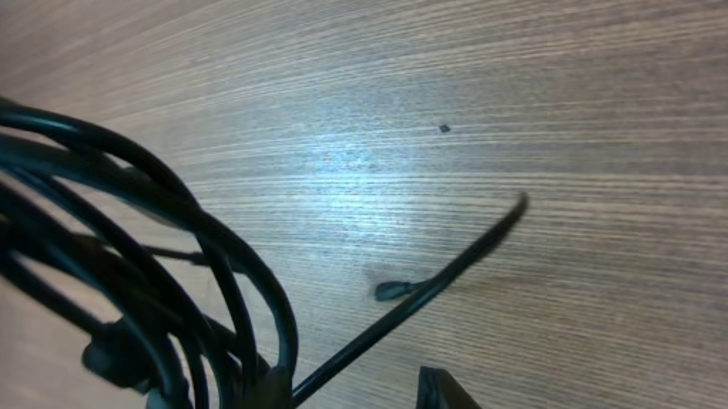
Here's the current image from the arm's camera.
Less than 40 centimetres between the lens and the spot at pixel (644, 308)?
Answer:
Yes
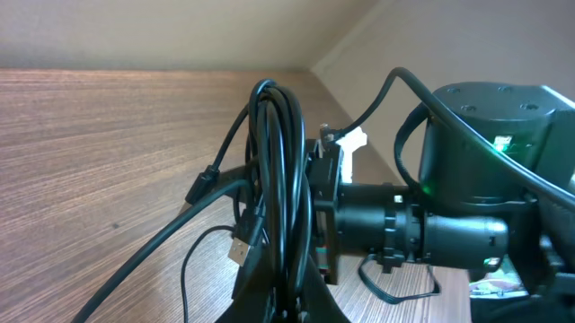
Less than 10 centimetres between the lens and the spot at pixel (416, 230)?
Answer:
No
